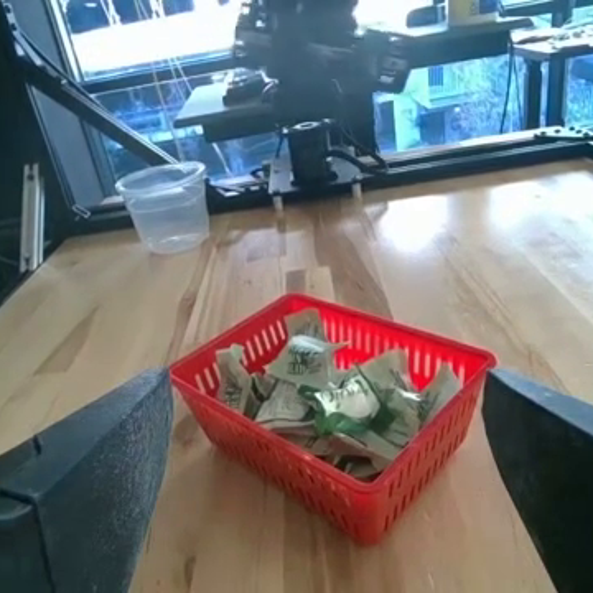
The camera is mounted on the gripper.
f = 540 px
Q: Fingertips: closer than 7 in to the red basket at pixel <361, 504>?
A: Yes
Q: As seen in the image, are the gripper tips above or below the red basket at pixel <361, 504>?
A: Above
